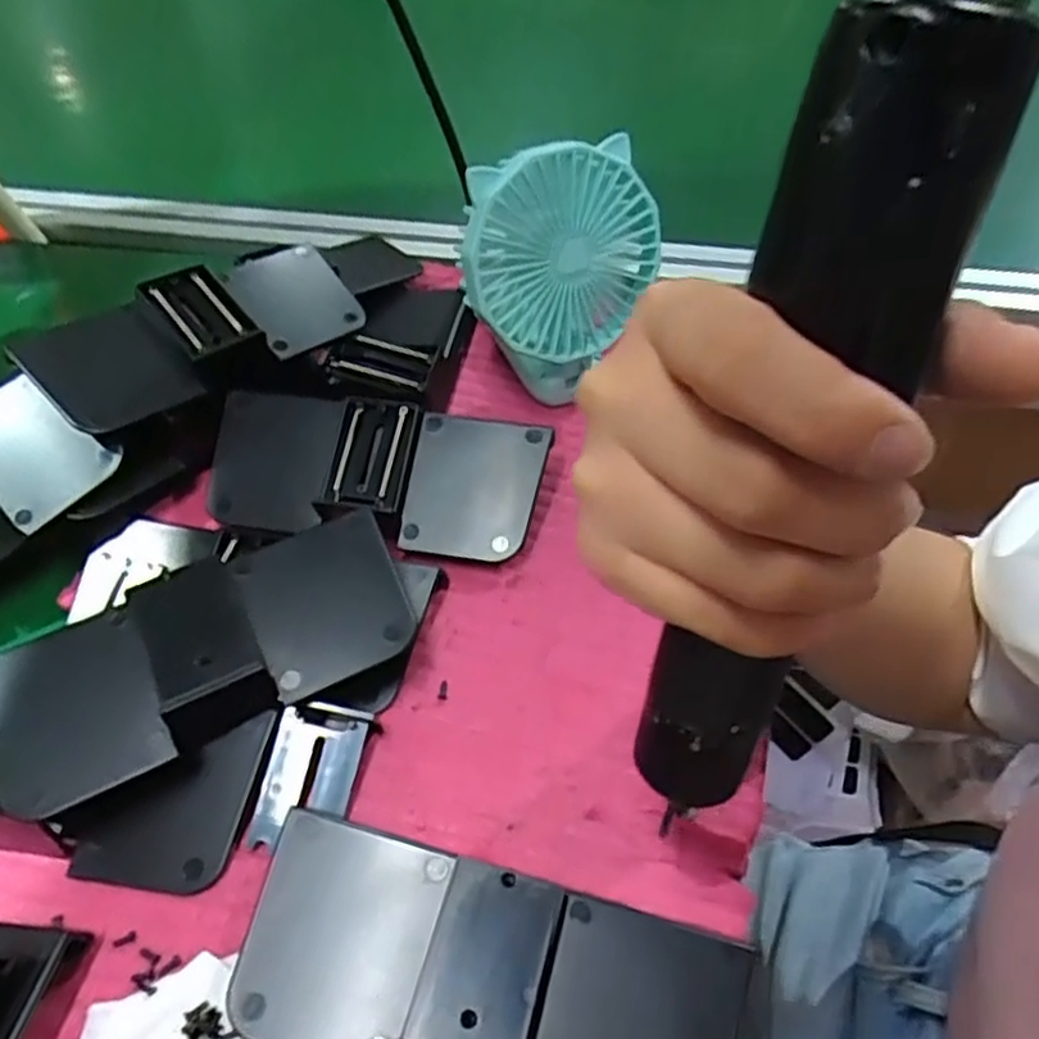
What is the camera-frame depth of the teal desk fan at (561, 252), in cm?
42.2
